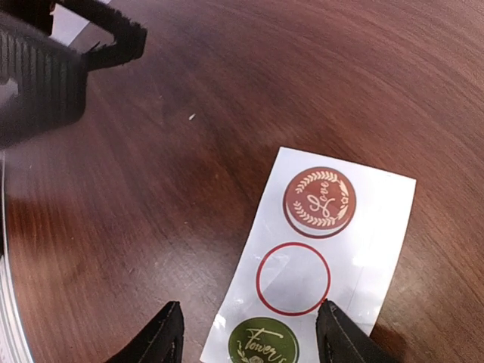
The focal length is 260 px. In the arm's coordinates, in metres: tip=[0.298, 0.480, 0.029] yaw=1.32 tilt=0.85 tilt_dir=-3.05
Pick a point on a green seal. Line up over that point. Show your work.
Green seal: at (263, 344)
Going straight down, the gripper lands at: (261, 312)
Offset right in the image ≈ 0.001 m
Offset up in the image ≈ -0.015 m
Image right, in the arm's axes = (cos(yaw), sin(yaw)) = (cos(1.32), sin(1.32)) = (0.248, 0.969)
Image up, in the arm's axes = (-sin(yaw), cos(yaw)) = (-0.969, 0.248)
Move = offset right × image right + offset up × image up = 0.001 × (0.248, 0.969) + (-0.015) × (-0.969, 0.248) = (0.015, -0.003) m
Target = tip + move = (0.298, 0.480) + (0.015, -0.003) = (0.313, 0.477) m
Length of the move = √(0.015² + (-0.003)²) = 0.015 m
Already lined up (within 0.02 m)? 0.015 < 0.02, so yes
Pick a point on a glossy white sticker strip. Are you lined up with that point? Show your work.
Glossy white sticker strip: at (355, 227)
Going straight down, the gripper lands at: (261, 312)
Offset right in the image ≈ 0.044 m
Offset up in the image ≈ 0.035 m
Image right, in the arm's axes = (cos(yaw), sin(yaw)) = (cos(1.32), sin(1.32)) = (0.248, 0.969)
Image up, in the arm's axes = (-sin(yaw), cos(yaw)) = (-0.969, 0.248)
Move = offset right × image right + offset up × image up = 0.044 × (0.248, 0.969) + 0.035 × (-0.969, 0.248) = (-0.023, 0.051) m
Target = tip + move = (0.298, 0.480) + (-0.023, 0.051) = (0.275, 0.531) m
Length of the move = √((-0.023)² + 0.051²) = 0.056 m
Lined up (within 0.02 m)? 0.056 ≥ 0.02, so no
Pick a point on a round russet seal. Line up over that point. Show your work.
Round russet seal: at (319, 200)
Going straight down, the gripper lands at: (261, 312)
Offset right in the image ≈ 0.029 m
Offset up in the image ≈ 0.049 m
Image right, in the arm's axes = (cos(yaw), sin(yaw)) = (cos(1.32), sin(1.32)) = (0.248, 0.969)
Image up, in the arm's axes = (-sin(yaw), cos(yaw)) = (-0.969, 0.248)
Move = offset right × image right + offset up × image up = 0.029 × (0.248, 0.969) + 0.049 × (-0.969, 0.248) = (-0.040, 0.040) m
Target = tip + move = (0.298, 0.480) + (-0.040, 0.040) = (0.258, 0.520) m
Length of the move = √((-0.040)² + 0.040²) = 0.057 m
Already lined up (within 0.02 m)? 0.057 ≥ 0.02, so no
